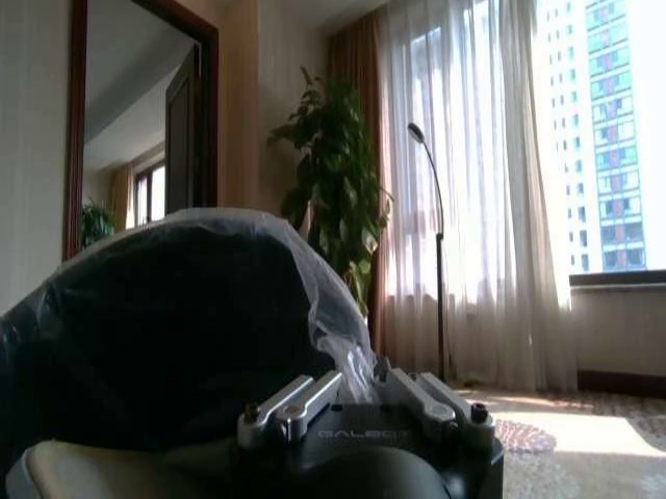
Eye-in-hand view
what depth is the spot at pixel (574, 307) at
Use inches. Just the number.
81.9

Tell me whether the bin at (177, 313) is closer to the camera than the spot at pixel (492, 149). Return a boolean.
True

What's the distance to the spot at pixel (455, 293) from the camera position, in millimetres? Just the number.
2455

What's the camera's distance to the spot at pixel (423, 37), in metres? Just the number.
2.736

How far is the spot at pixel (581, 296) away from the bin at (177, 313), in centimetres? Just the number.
246.8

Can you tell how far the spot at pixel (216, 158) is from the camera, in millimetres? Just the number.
2517

